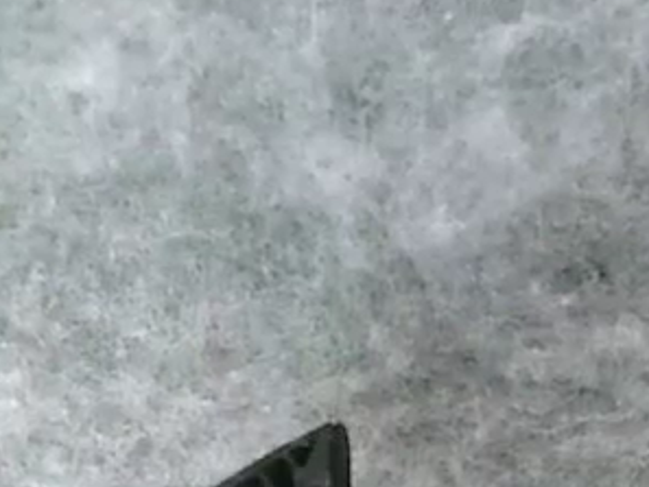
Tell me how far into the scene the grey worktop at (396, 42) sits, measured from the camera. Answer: It's about 5.4 inches away.
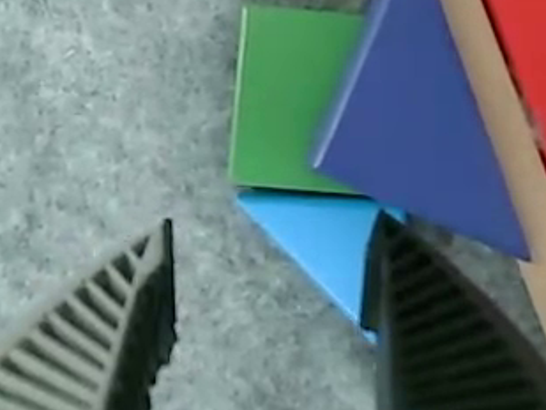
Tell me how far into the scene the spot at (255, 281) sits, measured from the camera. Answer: It's about 6.6 inches away.
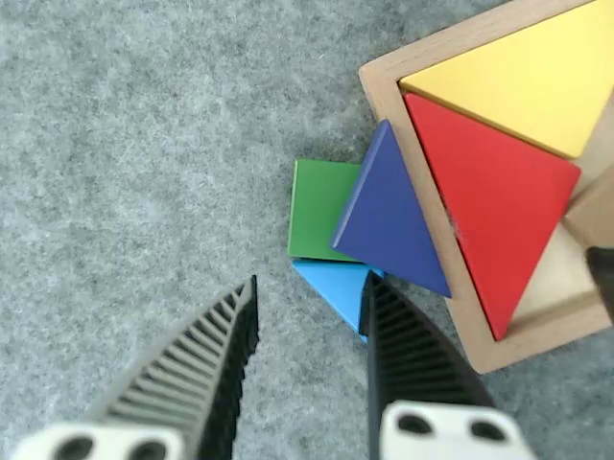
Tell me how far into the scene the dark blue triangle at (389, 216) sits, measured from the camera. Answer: It's about 5.8 inches away.
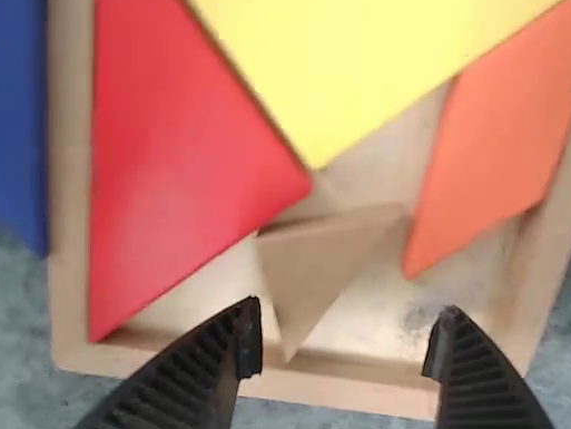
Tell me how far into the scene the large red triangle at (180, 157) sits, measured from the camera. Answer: It's about 4.9 inches away.
